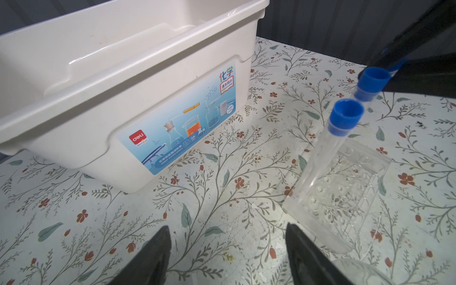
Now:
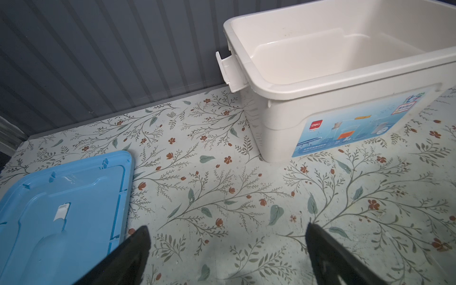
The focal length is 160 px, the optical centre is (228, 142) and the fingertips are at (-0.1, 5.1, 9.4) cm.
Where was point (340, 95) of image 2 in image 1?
[129, 99]
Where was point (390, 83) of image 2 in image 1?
[181, 69]
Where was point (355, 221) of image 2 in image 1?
[226, 209]
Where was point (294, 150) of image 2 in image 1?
[147, 168]
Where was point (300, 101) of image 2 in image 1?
[70, 124]
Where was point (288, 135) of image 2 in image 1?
[111, 162]
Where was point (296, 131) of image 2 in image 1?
[119, 154]
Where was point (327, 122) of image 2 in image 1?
[152, 129]
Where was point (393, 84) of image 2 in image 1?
[186, 68]
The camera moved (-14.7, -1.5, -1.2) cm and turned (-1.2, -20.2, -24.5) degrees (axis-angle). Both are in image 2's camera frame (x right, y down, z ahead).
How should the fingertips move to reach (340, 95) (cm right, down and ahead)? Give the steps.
Same point in image 1: (129, 99)
Lens distortion: small
With the camera's turn undone = (129, 99) rotated by (1.2, 20.2, 24.5) degrees = (217, 78)
Parallax in x = 217 - 340 = -123 px
Pixels from centre = 217 - 228 = -11 px
Depth = (focal length * move right - pixels from centre * move ahead) / parallax = (160 * (-14.7) - (-11) * (-1.2)) / (-123) = (-2352 - 13.2) / (-123) = -2365.2 / (-123) = 19.2 cm
Right of the camera: about 13.4 cm
Down from the camera: about -5.3 cm
Offset = (right, down, depth) - fingertips = (13.4, -5.3, 19.2) - (-0.1, 5.1, 9.4) = (13.5, -10.4, 9.8) cm
If I closed now, would that point be between the fingertips? no
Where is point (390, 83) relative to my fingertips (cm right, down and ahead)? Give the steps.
Same point in image 1: (181, 69)
Lens distortion: small
With the camera's turn undone = (181, 69) rotated by (1.2, 20.2, 24.5) degrees = (272, 64)
Parallax in x = 272 - 390 = -118 px
Pixels from centre = 272 - 228 = 44 px
Depth = (focal length * move right - pixels from centre * move ahead) / parallax = (160 * (-14.7) - 44 * (-1.2)) / (-118) = (-2352 - (-52.8)) / (-118) = -2299.2 / (-118) = 19.5 cm
Right of the camera: about 19.8 cm
Down from the camera: about -6.7 cm
Offset = (right, down, depth) - fingertips = (19.8, -6.7, 19.5) - (-0.1, 5.1, 9.4) = (19.9, -11.8, 10.1) cm
If I closed now, would that point be between the fingertips? no
